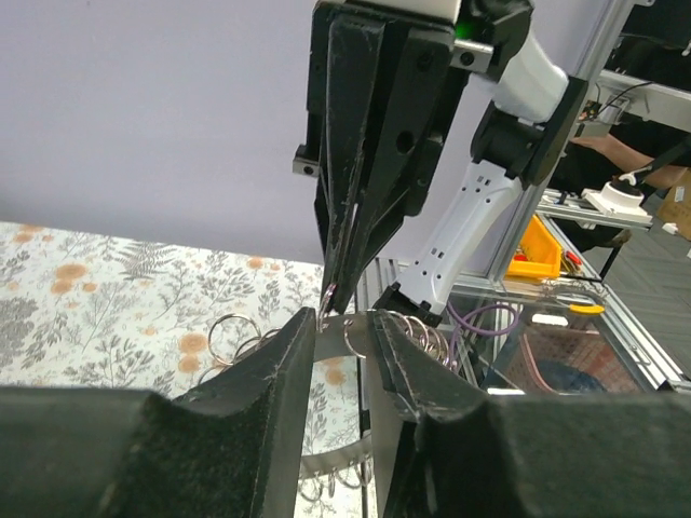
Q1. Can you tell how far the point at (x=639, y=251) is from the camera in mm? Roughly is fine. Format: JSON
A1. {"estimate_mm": 3338}

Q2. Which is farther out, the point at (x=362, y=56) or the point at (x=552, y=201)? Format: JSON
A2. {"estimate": "point at (x=552, y=201)"}

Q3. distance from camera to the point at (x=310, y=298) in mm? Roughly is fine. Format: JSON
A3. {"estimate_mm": 739}

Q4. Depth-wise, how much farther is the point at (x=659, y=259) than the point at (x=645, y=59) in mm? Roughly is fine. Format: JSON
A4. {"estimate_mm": 2427}

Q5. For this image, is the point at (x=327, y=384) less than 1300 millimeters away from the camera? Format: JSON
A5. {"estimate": true}

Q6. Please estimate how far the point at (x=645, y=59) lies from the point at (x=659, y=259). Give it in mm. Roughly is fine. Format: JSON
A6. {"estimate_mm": 3074}

